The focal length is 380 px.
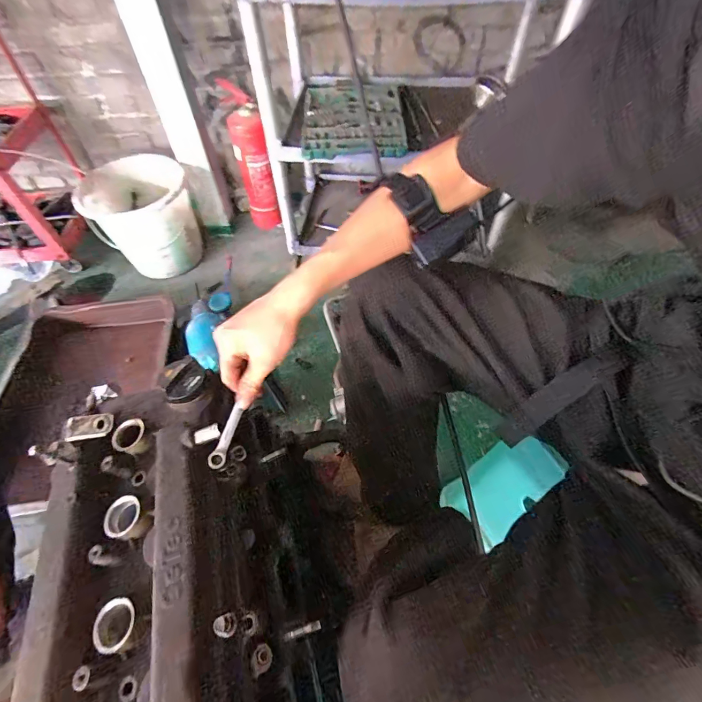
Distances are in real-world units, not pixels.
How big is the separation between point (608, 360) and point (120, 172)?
1.54 metres

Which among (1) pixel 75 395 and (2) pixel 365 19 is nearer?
(1) pixel 75 395

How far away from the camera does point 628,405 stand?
1.285 feet

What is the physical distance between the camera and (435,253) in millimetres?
381

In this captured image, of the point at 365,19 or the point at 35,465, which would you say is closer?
the point at 35,465

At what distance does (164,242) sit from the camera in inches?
50.47

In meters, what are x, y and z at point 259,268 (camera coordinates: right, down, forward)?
(-0.350, -0.316, 1.463)

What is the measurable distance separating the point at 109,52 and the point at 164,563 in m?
1.53

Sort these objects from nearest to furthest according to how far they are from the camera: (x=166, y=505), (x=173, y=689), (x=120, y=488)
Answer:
(x=173, y=689) < (x=166, y=505) < (x=120, y=488)

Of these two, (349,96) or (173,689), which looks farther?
(349,96)

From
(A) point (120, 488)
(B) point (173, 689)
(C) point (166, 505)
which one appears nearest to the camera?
(B) point (173, 689)

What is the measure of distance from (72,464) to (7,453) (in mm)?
770

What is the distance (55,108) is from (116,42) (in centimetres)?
30.8

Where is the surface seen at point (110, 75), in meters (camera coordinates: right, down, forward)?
(-0.796, -0.913, 1.269)

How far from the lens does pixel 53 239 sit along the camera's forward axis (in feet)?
4.19

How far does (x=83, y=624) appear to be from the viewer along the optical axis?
0.32 metres

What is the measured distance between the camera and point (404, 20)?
3.895 feet

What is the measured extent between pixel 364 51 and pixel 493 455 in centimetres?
140.7

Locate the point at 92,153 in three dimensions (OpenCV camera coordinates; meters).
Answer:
(-0.983, -0.751, 1.456)

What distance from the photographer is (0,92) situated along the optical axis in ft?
4.12

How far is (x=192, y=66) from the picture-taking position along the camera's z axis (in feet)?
4.18

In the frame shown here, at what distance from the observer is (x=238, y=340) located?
1.227ft

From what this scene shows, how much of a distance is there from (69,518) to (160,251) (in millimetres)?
1129
